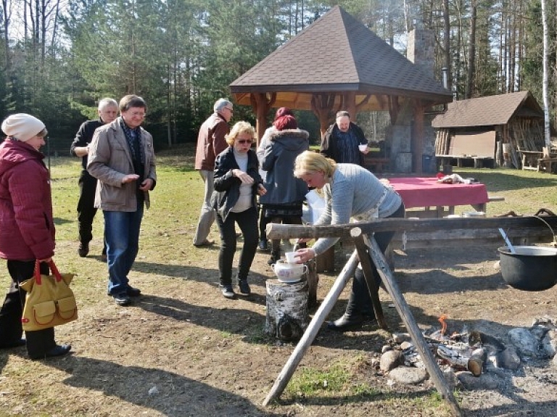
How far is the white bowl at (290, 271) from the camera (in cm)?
395.1
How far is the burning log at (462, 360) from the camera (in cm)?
333.6
